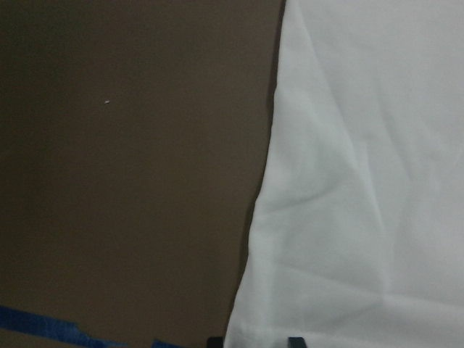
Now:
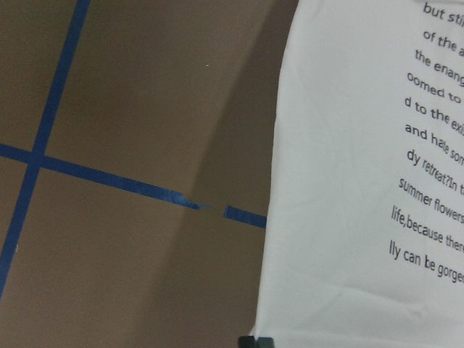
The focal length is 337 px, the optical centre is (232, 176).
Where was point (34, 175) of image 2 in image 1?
out of view
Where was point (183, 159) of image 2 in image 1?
[74, 263]
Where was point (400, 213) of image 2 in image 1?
out of view
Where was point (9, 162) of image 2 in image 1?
out of view
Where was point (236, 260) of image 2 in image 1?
out of view
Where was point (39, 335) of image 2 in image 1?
out of view
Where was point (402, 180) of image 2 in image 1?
out of view
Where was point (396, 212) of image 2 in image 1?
out of view
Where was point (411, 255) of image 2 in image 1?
out of view
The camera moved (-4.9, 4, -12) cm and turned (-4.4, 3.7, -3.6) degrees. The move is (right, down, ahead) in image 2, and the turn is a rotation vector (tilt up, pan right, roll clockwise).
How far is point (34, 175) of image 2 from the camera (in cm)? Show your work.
In image 1: out of view, so can't triangulate
Estimated depth ≈ 27.1 cm
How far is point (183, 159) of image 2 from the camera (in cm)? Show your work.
In image 1: (74, 263)
Lens distortion: small
Corrected for the turn = (74, 263) rotated by (4.4, -3.7, 3.6) degrees = (45, 227)
Parallax in x = 45 - 183 = -138 px
Pixels from centre = 45 - 232 = -187 px
Depth = (focal length * move right - pixels from centre * move ahead) / parallax = (337 * (-4.9) - (-187) * (-12)) / (-138) = (-1651.3 - 2244) / (-138) = -3895.3 / (-138) = 28.2 cm
